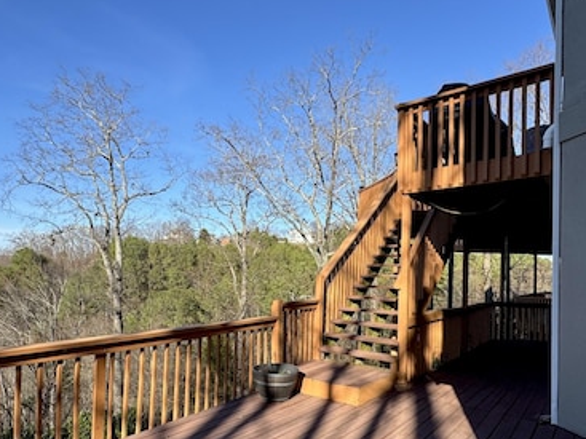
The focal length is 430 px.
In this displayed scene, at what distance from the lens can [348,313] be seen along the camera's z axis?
6.13m

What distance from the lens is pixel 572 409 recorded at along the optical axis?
3.68 m

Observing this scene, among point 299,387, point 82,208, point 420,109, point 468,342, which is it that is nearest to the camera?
point 299,387

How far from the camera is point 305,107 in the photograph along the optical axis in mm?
16014

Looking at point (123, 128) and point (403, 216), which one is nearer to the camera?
point (403, 216)

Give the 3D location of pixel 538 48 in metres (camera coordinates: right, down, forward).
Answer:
(9.39, -6.46, 18.31)

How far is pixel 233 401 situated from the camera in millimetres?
4217

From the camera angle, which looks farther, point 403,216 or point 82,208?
point 82,208

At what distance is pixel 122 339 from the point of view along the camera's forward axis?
3139mm

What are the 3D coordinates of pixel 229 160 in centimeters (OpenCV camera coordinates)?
(-259, -222, 1685)

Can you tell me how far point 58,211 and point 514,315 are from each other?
46.0ft

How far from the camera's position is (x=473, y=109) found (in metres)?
4.99

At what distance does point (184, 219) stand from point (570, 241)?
17.0 meters

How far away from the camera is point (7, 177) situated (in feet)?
44.4

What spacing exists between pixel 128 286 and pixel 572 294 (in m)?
19.3

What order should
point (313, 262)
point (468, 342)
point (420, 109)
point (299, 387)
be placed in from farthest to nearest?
point (313, 262) → point (468, 342) → point (420, 109) → point (299, 387)

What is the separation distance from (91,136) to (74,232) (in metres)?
3.41

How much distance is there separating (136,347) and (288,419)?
152 cm

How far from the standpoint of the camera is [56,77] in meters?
13.7

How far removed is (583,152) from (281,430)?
3418mm

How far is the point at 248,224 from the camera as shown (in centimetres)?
1836

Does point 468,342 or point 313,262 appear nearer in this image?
point 468,342

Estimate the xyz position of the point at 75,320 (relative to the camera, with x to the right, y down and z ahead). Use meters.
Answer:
(-9.27, 4.28, 16.95)
